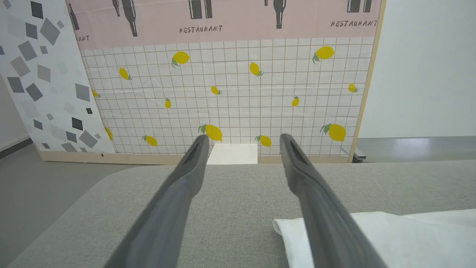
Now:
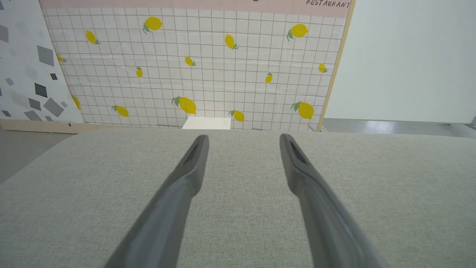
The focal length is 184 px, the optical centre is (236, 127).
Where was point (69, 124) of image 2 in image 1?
[101, 154]
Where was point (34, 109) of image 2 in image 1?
[70, 141]
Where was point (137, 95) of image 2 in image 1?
[165, 124]
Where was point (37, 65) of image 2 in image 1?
[74, 101]
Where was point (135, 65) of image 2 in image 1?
[164, 97]
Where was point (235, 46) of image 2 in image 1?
[260, 73]
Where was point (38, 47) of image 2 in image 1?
[76, 84]
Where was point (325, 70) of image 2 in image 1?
[356, 89]
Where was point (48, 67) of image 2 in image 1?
[85, 102]
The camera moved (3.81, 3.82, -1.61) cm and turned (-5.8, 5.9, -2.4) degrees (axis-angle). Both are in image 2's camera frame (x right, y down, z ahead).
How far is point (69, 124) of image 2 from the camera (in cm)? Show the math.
Same point in image 1: (101, 154)
Lens distortion: small
Without the rotation = (101, 154) rotated by (5.8, -5.9, 2.4) degrees = (70, 130)
Parallax in y = 130 - 124 = 6 px, too small to triangulate
Depth ≈ 100.9 cm
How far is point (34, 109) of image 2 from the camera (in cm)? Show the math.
Same point in image 1: (70, 141)
Lens distortion: too large to triangulate
Depth ≈ 96.1 cm
